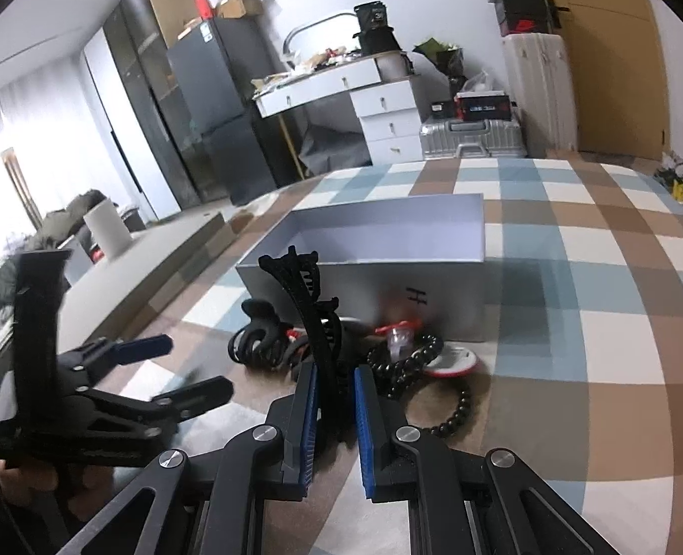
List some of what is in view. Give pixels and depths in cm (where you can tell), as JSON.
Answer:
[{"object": "long black toothed hair clip", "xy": [311, 296], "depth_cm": 12.5}, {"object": "black bead string", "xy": [449, 412]}]

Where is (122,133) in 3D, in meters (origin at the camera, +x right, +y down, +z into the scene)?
(-2.114, -1.440, 2.208)

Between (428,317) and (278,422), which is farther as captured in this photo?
(428,317)

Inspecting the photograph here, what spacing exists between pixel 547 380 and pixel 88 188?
11.596ft

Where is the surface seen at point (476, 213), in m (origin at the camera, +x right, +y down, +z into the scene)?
(0.107, -0.052, 0.226)

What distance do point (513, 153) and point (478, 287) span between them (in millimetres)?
1274

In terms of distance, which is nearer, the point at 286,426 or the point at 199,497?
the point at 199,497

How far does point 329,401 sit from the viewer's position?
0.116 meters

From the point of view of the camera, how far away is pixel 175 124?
6.695 feet

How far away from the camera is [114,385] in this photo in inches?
10.00

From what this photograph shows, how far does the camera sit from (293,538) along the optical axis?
11.5 cm

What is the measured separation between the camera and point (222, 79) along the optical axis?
5.138ft

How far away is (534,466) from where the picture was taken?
4.33 inches

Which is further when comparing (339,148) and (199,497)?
(339,148)

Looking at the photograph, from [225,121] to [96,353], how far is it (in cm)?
203.2

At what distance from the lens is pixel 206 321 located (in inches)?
11.80

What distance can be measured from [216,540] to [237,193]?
93.09 inches

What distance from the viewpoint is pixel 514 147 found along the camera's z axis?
1.086 m
